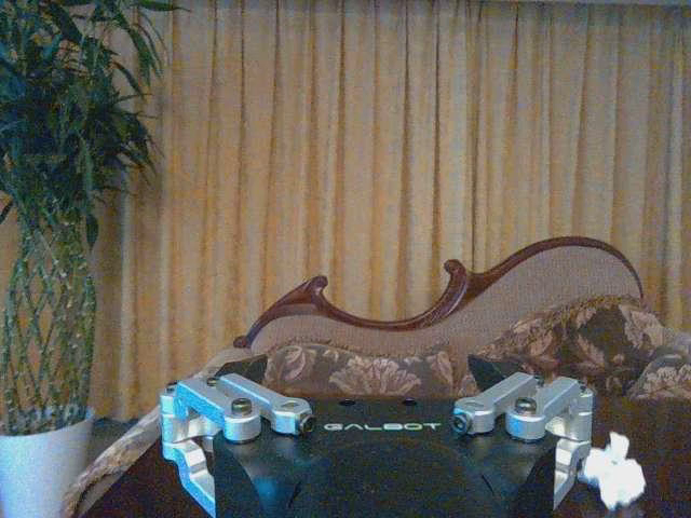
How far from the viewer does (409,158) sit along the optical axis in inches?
88.59

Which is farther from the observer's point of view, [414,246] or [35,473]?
[414,246]

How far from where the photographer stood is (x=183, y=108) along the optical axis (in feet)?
7.347

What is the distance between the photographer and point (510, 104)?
7.530 feet

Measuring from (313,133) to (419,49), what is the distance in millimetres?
721

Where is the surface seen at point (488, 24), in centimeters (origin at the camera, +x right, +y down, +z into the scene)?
(76.5, -129.7, 228.3)

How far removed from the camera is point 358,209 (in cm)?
226.5

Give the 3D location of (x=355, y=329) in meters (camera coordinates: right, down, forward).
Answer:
(0.035, 0.270, 1.735)

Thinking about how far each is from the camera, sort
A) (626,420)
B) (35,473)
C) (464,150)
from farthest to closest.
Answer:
(464,150)
(35,473)
(626,420)

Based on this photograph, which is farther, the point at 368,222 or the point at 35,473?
the point at 368,222

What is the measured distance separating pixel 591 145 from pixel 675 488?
236.1 cm

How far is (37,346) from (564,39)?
2900mm

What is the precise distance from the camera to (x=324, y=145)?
2.252m

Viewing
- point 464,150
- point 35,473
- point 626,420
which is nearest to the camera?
point 626,420

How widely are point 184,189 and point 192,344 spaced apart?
83.7cm

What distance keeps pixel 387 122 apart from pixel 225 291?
49.50 inches

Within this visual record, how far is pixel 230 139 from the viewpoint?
2252 mm

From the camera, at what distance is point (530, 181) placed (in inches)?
90.86

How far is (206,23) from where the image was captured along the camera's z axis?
223.3 cm

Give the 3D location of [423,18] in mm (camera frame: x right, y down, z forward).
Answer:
(408, -1307, 2251)

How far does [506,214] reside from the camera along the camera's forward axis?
232.5 cm

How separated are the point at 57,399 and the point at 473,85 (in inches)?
94.91

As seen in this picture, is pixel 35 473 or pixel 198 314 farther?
pixel 198 314
